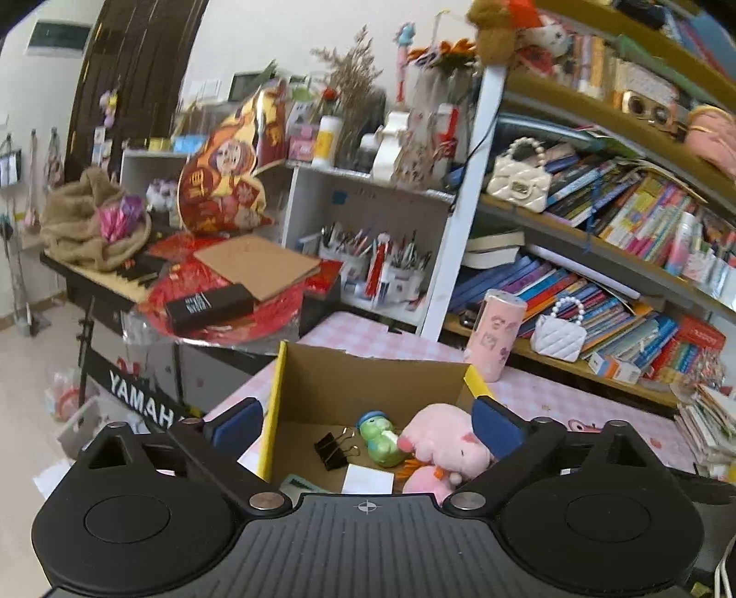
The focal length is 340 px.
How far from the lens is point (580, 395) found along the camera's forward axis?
0.653 meters

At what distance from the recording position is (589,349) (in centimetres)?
71.8

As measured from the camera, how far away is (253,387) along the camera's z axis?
1.537ft

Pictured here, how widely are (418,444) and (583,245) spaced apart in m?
0.659

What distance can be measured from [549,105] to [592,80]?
0.139 meters

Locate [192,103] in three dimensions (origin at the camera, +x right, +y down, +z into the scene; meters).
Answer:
(-0.652, -0.794, 0.963)

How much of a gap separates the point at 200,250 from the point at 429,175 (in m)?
0.560

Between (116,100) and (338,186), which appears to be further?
(116,100)

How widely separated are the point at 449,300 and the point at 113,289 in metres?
0.742

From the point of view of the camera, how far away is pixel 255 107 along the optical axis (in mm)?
711

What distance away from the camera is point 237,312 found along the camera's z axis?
58.9cm

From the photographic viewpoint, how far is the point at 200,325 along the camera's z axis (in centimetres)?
54.2

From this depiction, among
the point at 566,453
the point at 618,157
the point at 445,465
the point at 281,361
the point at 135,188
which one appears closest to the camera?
the point at 566,453

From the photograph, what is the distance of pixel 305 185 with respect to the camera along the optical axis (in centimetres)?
84.3

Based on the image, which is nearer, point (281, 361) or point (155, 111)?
point (281, 361)

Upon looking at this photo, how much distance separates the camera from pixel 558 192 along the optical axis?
0.624m

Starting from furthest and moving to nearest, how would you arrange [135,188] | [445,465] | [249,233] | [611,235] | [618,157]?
[135,188]
[249,233]
[611,235]
[618,157]
[445,465]

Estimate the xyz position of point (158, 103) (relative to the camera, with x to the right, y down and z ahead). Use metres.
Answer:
(-0.943, -0.958, 1.090)

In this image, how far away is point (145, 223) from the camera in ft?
2.596

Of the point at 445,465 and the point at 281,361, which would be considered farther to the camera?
the point at 281,361

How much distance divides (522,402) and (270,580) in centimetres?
64.1

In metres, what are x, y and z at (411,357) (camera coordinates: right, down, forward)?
(0.082, 0.075, 0.665)

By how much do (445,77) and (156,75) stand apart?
131.5cm
